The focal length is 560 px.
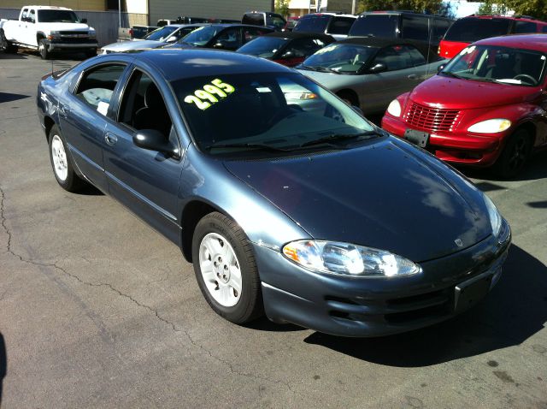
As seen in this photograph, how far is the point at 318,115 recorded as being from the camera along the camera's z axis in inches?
167

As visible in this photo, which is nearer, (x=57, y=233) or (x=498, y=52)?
(x=57, y=233)

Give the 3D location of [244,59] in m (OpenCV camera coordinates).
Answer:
(-0.24, -1.18, 4.53)

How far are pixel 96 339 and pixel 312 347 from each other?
1.26 metres

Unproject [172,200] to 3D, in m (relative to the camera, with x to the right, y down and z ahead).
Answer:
(-0.67, -0.03, 3.69)

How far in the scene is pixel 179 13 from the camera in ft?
124

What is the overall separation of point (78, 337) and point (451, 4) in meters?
44.0

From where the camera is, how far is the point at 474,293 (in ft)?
10.0

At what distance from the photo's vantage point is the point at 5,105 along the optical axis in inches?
429

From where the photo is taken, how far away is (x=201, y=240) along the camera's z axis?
350 centimetres

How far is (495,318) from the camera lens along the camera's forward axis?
3.47m

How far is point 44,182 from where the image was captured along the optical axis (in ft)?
20.1

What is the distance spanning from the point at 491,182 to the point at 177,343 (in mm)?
4418

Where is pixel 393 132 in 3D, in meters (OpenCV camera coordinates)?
(1.46, -0.88, 6.75)

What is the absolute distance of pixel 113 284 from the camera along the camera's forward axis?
12.8 ft

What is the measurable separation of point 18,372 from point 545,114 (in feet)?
20.0

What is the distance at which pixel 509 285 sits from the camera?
388 cm

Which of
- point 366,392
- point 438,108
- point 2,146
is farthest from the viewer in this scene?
point 2,146

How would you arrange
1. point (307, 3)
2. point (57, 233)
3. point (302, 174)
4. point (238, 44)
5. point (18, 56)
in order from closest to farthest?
point (302, 174)
point (57, 233)
point (238, 44)
point (18, 56)
point (307, 3)

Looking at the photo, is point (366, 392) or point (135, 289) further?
point (135, 289)

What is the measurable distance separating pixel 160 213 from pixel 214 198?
2.38 ft

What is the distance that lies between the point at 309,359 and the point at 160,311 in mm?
1058

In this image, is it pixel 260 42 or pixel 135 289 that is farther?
pixel 260 42
